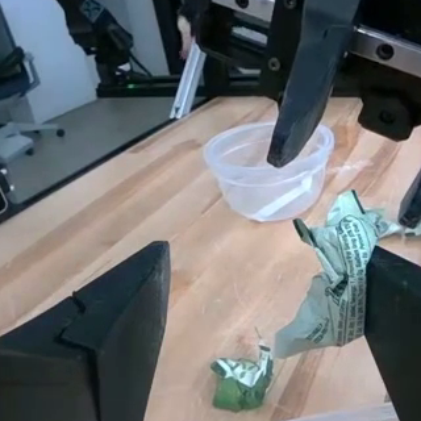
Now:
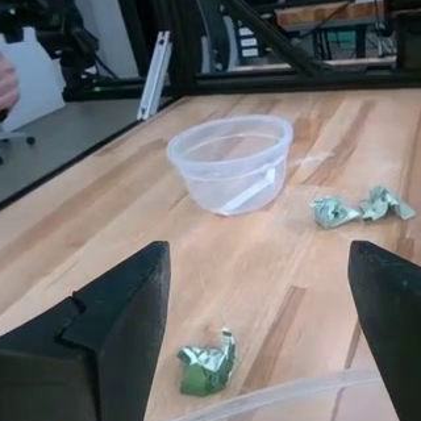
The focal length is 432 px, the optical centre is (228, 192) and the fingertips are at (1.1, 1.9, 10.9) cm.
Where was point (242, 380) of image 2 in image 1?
[278, 397]
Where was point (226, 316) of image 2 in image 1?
[261, 328]
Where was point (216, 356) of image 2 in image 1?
[252, 370]
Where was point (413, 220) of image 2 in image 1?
out of view
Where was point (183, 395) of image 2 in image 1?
[216, 409]
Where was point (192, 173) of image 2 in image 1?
[227, 176]
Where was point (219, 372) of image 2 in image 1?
[254, 388]
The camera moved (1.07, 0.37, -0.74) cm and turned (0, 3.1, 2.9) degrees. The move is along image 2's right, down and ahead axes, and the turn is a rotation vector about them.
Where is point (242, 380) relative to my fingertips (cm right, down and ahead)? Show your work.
Same point in image 1: (278, 397)
Lens distortion: small
With the camera's turn undone = (278, 397) rotated by (0, -3.1, -2.9) degrees = (265, 394)
Parallax in x = 265 - 242 = 23 px
Pixels from centre = 265 - 228 = 37 px
Depth = (focal length * move right - pixels from centre * move ahead) / parallax = (432 * 1.07 - 37 * (-0.74)) / 23 = (462.24 - (-27.38)) / 23 = 489.62 / 23 = 21.3 cm
Right of the camera = (x - centre x) * depth / focal length = (242 - 228) * 21.3 / 432 = 0.7 cm
Down from the camera = (y - centre y) * depth / focal length = (380 - 192) * 21.3 / 432 = 9.3 cm
From the fingertips = (right, down, depth) - fingertips = (0.7, 9.3, 21.3) - (1.1, 1.9, 10.9) = (-0.4, 7.4, 10.4) cm
Between the fingers? no
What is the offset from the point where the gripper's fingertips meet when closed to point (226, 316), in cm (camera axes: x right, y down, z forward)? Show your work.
Same point in image 1: (261, 328)
Lens distortion: small
With the camera's turn undone = (261, 328) rotated by (0, -3.1, -2.9) degrees = (244, 326)
Parallax in x = 244 - 226 = 18 px
Pixels from centre = 244 - 228 = 16 px
Depth = (focal length * move right - pixels from centre * move ahead) / parallax = (432 * 1.07 - 16 * (-0.74)) / 18 = (462.24 - (-11.84)) / 18 = 474.08 / 18 = 26.3 cm
Right of the camera = (x - centre x) * depth / focal length = (226 - 228) * 26.3 / 432 = -0.1 cm
Down from the camera = (y - centre y) * depth / focal length = (316 - 192) * 26.3 / 432 = 7.5 cm
From the fingertips = (right, down, depth) - fingertips = (-0.1, 7.5, 26.3) - (1.1, 1.9, 10.9) = (-1.2, 5.6, 15.4) cm
Between the fingers? no
